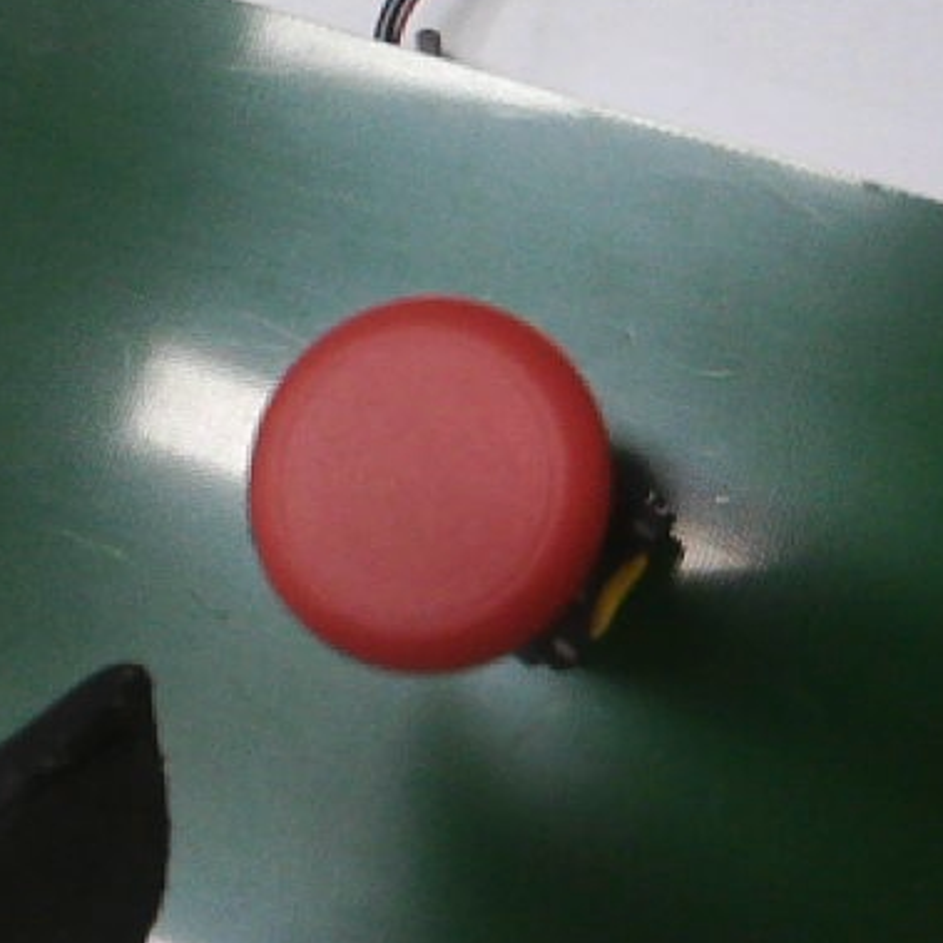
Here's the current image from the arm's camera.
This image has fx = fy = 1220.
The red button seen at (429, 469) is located 3.2cm from the end effector's fingertips.
